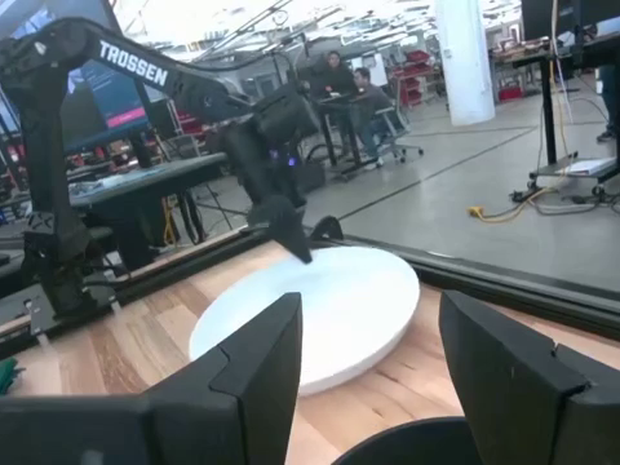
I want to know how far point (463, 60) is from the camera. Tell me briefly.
That's 4.77 m.
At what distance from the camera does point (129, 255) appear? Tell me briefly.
It's 1.14 m away.
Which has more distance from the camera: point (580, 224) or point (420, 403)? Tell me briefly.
Point (580, 224).
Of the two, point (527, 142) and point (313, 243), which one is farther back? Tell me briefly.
It's point (527, 142).
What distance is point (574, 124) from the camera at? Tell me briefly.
3.84 m or so.
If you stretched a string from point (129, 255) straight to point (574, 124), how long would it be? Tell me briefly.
I get 4.17 m.
